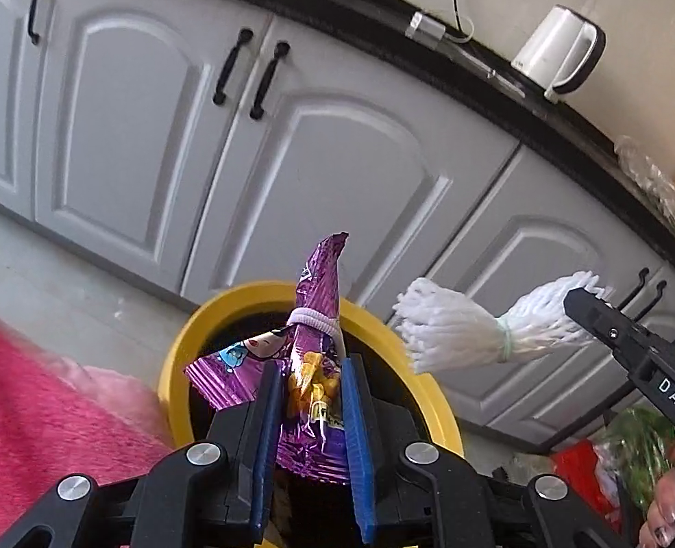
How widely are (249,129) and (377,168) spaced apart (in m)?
0.203

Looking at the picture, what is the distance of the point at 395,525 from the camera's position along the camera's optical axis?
2.48 inches

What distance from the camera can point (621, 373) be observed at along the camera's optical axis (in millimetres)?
798

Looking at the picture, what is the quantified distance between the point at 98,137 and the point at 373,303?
0.592 metres

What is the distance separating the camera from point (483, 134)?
55.8 cm

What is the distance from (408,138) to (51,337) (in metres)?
0.798

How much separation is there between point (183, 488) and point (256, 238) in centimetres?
68.4

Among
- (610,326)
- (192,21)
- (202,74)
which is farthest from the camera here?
(202,74)

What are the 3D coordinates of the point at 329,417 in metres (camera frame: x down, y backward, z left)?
(0.038, -0.106, 0.002)

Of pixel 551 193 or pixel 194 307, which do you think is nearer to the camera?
pixel 551 193

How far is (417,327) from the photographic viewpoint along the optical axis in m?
0.203

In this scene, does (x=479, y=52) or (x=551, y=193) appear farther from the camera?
(x=479, y=52)

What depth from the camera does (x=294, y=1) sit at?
1.534 ft

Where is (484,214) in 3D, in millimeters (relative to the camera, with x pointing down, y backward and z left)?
(-93, -634, -232)

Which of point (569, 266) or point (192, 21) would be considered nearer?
point (192, 21)

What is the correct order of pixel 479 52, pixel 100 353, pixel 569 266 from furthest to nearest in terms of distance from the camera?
pixel 479 52, pixel 100 353, pixel 569 266

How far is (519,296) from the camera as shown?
717 millimetres

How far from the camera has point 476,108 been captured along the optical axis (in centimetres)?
52.4

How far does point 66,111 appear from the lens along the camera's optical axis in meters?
0.613

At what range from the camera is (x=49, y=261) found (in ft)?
2.773

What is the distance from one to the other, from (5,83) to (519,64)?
1112mm

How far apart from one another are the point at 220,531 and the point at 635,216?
28.69 inches

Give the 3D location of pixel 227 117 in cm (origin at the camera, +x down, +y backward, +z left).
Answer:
(-23.9, -59.7, 16.4)
